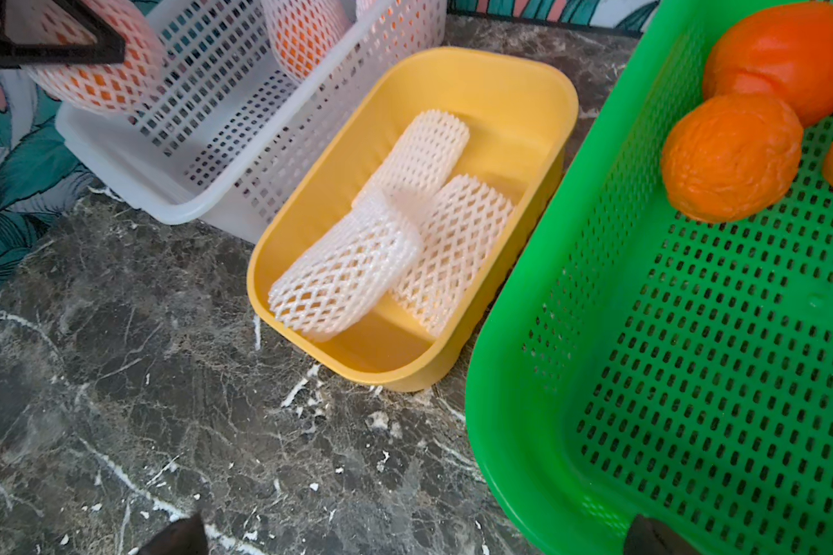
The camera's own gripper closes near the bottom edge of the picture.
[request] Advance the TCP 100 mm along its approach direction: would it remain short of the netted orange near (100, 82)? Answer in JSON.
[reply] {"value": true}
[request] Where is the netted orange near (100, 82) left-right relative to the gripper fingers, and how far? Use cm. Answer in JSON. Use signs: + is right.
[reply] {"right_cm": -20.2}
